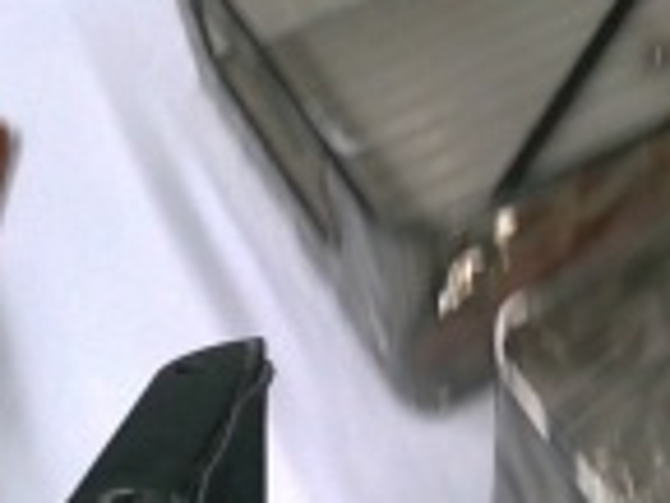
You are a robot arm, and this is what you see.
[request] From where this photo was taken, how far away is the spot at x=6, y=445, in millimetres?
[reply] I'd estimate 264 millimetres.
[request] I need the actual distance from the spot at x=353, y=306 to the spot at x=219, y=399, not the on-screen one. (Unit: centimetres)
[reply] Somewhere around 17.1 centimetres.
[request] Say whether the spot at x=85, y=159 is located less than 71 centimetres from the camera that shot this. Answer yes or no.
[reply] yes
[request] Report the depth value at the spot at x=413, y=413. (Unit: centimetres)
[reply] The depth is 25.4 centimetres.
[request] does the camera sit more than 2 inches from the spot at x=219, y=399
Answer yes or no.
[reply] yes
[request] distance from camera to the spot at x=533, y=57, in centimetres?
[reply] About 32.3 centimetres from the camera.
